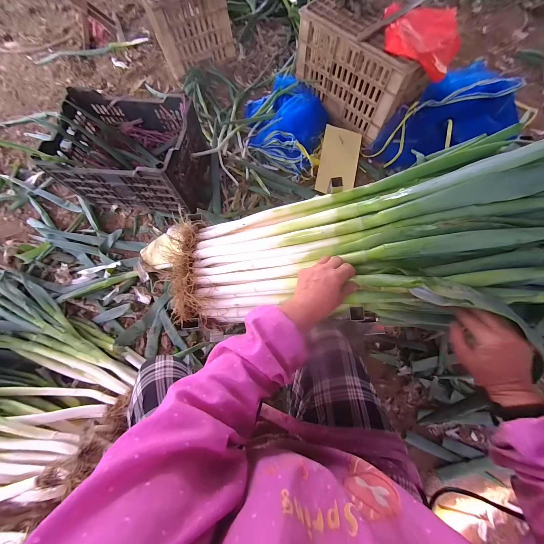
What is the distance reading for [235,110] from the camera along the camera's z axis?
1.09 m

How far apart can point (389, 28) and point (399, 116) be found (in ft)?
0.86

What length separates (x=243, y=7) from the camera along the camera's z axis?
1261 mm

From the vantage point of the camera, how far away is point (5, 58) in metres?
1.29

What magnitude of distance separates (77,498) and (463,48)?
206.0 centimetres

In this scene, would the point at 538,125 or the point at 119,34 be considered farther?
the point at 119,34

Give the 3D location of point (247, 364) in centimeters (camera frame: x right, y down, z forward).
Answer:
(-3.1, 12.1, 30.0)

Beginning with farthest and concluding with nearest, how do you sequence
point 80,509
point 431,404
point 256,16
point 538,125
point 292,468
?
1. point 256,16
2. point 538,125
3. point 431,404
4. point 292,468
5. point 80,509

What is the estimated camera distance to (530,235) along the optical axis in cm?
32.5

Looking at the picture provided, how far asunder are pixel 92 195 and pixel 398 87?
1176 mm

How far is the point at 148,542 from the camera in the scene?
15.8cm

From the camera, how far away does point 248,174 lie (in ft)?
3.18

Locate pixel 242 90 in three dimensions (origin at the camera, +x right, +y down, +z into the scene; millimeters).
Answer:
(-146, -893, 1137)

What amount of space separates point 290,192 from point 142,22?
141.8cm

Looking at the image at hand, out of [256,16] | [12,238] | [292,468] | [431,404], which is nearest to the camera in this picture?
[292,468]

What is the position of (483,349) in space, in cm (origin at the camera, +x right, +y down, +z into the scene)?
(29.6, 10.8, 32.4)

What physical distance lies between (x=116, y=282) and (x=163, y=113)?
0.66 meters

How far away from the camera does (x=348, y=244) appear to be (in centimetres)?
43.6

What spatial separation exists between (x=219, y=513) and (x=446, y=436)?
852 millimetres

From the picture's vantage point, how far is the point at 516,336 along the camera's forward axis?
1.038 feet

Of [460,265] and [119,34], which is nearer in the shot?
[460,265]

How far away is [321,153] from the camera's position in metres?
0.94
